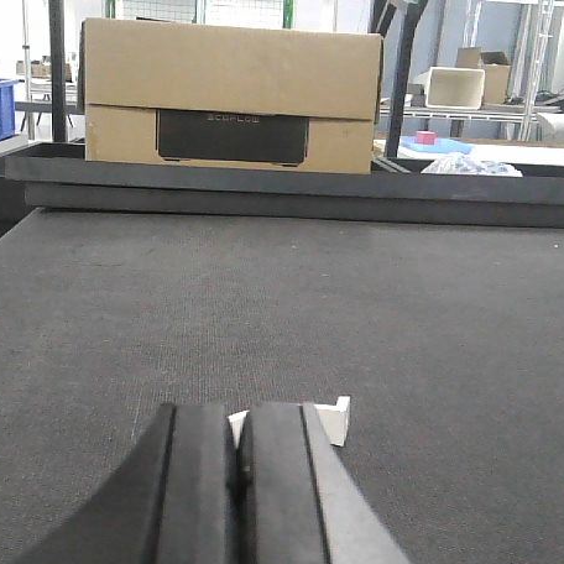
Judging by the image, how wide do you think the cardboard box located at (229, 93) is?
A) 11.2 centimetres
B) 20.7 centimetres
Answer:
B) 20.7 centimetres
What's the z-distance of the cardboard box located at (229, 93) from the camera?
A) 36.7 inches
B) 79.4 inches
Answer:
A) 36.7 inches
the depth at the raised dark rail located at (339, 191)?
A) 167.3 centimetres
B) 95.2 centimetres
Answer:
B) 95.2 centimetres
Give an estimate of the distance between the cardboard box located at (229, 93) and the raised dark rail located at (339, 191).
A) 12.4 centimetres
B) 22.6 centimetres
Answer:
B) 22.6 centimetres
